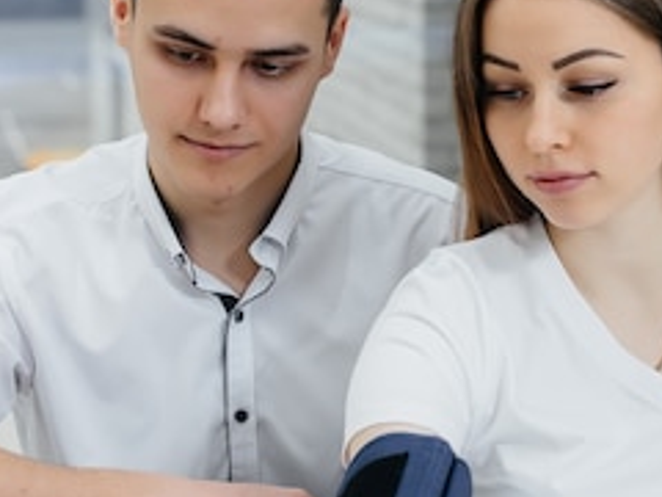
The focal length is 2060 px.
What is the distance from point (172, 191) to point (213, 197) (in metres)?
0.07

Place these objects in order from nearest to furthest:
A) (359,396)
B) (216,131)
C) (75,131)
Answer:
(359,396)
(216,131)
(75,131)

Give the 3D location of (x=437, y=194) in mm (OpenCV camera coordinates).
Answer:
(108, -55, 2102)

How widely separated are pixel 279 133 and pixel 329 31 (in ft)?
0.42

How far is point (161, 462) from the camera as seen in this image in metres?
2.04

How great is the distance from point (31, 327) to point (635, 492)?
69cm

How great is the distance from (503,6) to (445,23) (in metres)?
2.93

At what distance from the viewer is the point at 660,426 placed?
1609 mm

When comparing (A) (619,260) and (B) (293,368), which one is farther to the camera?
(B) (293,368)

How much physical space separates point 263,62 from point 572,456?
52 centimetres

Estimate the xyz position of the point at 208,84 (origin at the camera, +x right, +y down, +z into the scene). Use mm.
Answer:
(-112, -150, 1890)

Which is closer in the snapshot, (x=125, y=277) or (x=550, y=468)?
(x=550, y=468)

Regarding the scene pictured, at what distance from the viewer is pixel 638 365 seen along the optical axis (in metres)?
1.62

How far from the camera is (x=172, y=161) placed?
193 cm

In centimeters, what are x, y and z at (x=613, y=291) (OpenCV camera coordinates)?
(23, 3, 168)

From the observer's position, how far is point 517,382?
1627 mm

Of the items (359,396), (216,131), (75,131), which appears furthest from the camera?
(75,131)

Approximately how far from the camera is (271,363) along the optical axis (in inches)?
79.7

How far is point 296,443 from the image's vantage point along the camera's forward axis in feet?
6.70

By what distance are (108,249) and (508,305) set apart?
0.51 metres

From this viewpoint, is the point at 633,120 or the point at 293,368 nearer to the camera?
the point at 633,120

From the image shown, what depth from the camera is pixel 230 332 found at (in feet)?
6.59

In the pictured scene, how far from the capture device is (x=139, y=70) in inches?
76.7
